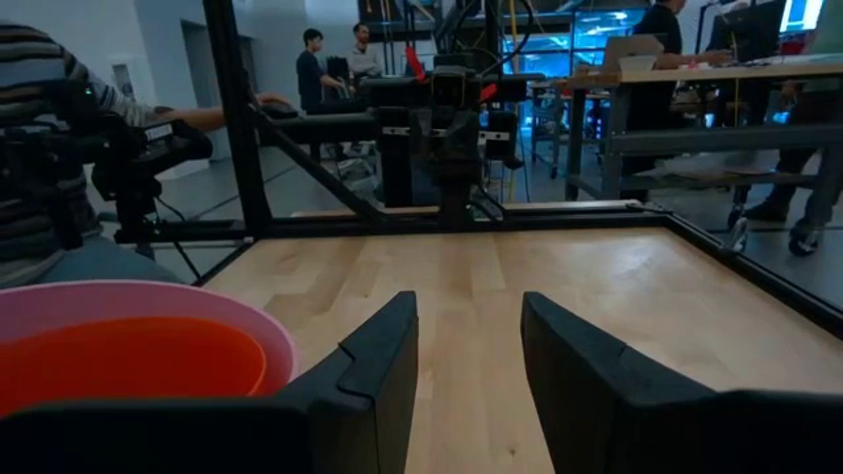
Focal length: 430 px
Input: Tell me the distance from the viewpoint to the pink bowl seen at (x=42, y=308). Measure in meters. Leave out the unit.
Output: 0.206
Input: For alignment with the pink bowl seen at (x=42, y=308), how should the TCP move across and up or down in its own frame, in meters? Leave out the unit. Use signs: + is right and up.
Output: [-0.195, -0.048]
